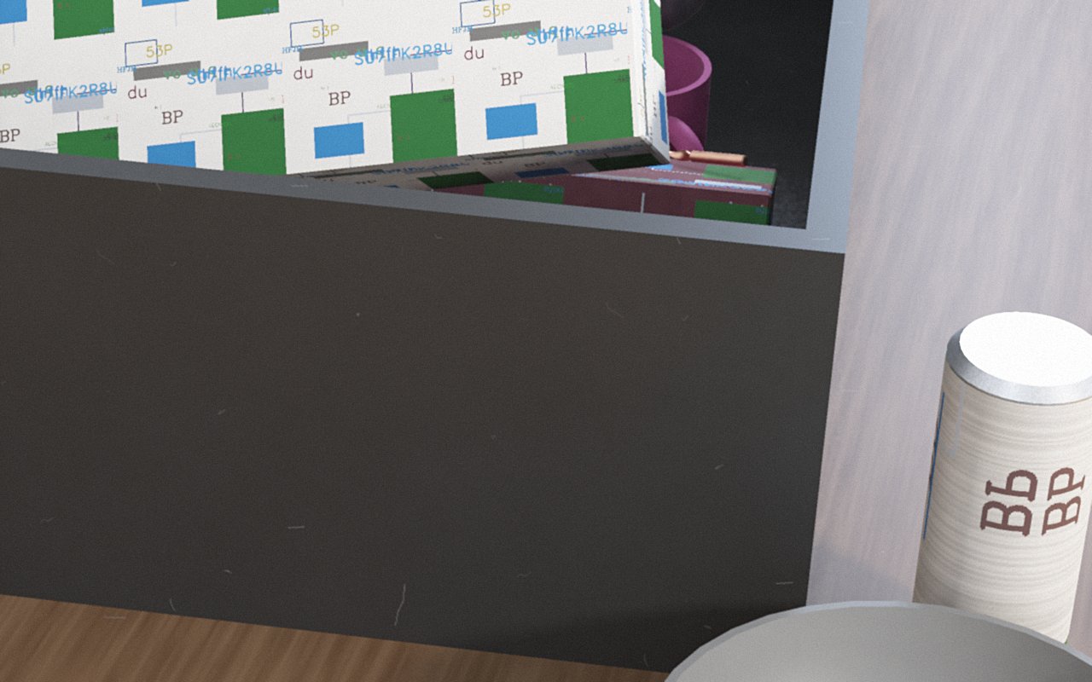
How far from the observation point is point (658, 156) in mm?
1017

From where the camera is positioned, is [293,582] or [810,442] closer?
[810,442]

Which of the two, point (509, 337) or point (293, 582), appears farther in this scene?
point (293, 582)

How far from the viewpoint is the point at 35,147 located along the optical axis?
40.76 inches

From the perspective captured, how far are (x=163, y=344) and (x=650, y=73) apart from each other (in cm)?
21.5

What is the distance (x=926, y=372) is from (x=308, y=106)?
0.284m

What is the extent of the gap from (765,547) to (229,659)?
0.187 m

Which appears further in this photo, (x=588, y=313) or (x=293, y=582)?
(x=293, y=582)

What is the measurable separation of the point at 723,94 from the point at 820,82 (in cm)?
5.1

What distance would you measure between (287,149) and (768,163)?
0.327m

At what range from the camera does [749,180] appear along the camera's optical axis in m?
1.088

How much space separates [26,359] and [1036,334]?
33.1 centimetres

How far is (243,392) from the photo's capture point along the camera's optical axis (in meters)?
0.915

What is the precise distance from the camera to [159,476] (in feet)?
3.076

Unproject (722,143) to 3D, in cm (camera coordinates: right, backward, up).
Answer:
(8.2, -128.9, 9.2)

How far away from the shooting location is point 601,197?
1061 millimetres

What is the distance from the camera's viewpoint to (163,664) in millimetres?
943

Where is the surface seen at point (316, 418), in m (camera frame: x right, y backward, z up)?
(-0.076, -0.917, -0.025)

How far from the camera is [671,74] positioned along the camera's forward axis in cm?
121.1

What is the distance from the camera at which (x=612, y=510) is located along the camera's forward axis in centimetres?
91.9

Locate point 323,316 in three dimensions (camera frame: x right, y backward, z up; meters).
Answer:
(-0.072, -0.896, 0.008)
